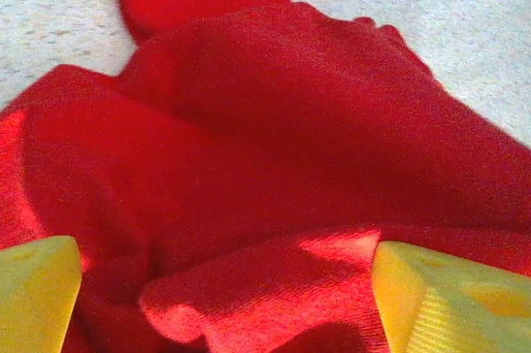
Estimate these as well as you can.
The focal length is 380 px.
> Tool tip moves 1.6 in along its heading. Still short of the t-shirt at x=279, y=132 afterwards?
Yes.
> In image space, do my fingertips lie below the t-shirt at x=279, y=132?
Yes.
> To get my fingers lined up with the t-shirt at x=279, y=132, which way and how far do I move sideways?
1.9 cm to the right.
